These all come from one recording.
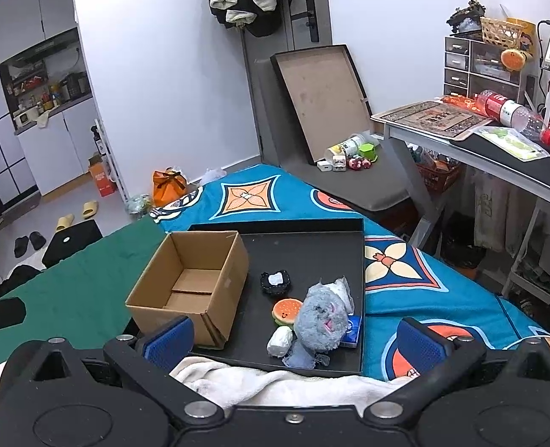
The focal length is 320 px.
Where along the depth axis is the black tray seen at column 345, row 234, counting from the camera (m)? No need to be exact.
0.63 m

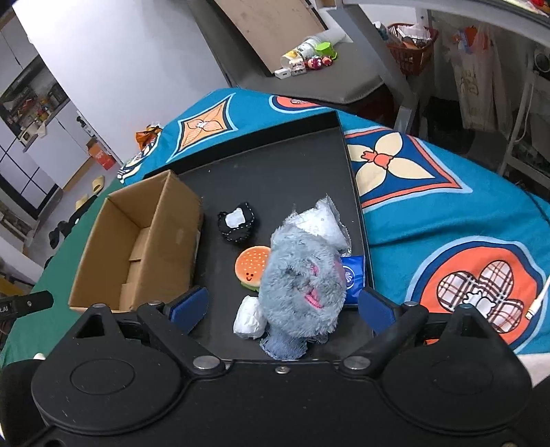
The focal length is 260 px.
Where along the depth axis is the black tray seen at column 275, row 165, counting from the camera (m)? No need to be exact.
0.37 m

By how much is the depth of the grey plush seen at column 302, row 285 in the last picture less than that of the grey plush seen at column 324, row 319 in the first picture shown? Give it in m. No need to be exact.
0.21 m

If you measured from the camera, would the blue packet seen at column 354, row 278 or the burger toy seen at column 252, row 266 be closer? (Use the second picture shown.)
The blue packet

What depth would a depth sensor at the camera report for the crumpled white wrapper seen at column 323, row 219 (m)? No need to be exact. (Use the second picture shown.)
0.27 m

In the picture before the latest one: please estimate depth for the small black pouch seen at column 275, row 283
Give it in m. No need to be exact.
0.53 m

